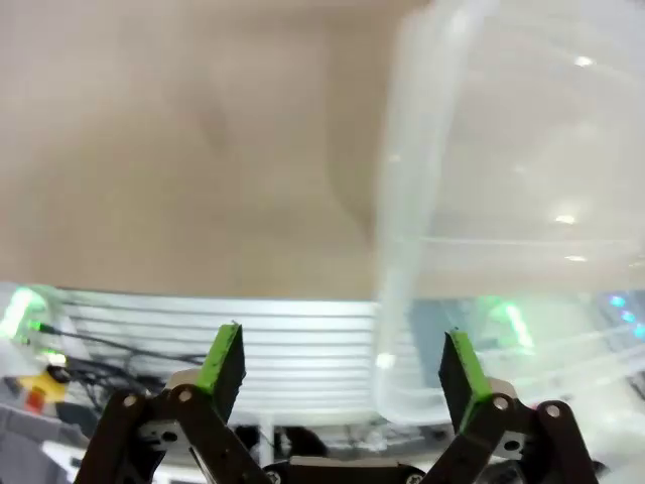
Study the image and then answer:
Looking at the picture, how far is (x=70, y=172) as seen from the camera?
179 mm

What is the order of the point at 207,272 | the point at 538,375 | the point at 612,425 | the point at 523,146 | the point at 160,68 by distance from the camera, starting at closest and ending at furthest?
the point at 160,68, the point at 523,146, the point at 207,272, the point at 612,425, the point at 538,375

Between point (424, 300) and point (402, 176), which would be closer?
point (402, 176)

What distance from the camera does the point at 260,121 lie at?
17.7cm

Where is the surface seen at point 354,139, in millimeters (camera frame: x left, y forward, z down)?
(-17, 186, -57)

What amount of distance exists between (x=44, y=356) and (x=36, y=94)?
44.5cm

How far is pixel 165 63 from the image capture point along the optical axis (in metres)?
0.152

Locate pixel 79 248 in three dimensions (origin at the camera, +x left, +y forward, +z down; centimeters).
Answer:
(16.7, 21.2, 0.1)

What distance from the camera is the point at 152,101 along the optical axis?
0.534ft

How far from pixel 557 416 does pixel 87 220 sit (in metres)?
0.257

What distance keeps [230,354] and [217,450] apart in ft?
0.153

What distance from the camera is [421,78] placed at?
16.7 cm

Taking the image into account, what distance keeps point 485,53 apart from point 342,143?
92 millimetres

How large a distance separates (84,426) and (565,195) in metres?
0.860

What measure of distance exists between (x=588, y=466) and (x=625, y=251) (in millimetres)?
291

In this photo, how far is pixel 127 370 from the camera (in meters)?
0.508

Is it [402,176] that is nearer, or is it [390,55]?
[390,55]

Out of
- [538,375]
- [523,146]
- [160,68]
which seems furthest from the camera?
[538,375]

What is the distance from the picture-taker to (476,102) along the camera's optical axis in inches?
6.94

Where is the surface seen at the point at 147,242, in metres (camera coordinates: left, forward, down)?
(0.111, 0.215, -0.003)

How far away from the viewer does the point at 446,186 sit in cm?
20.6

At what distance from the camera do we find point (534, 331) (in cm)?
41.2

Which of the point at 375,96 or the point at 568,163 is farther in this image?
the point at 568,163
